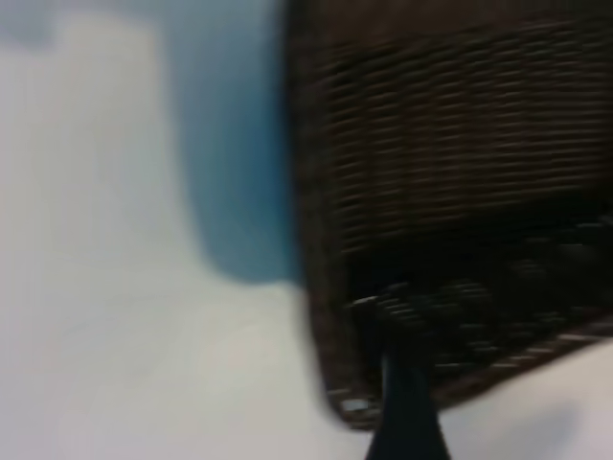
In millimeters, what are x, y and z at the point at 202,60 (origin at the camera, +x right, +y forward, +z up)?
(-56, 254, 80)

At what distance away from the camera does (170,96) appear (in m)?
0.253

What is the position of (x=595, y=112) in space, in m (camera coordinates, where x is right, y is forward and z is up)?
(0.198, 0.350, 0.074)

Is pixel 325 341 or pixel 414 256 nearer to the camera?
pixel 325 341

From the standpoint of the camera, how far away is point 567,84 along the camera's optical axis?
0.335 meters

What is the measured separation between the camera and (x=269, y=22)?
26.1cm

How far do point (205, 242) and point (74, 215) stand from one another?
0.225 feet

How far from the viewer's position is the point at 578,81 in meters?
0.338

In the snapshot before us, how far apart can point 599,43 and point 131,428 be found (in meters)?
0.388

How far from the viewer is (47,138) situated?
9.33 inches

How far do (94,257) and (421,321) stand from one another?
188mm

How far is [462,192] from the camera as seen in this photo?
32.7cm

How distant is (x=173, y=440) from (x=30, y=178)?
0.178 metres

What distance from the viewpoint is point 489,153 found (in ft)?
1.073

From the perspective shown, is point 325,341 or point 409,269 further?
point 409,269

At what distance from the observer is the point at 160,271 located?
27.6cm

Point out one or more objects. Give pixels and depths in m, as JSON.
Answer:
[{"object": "basket wall", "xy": [459, 191], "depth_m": 0.327}]
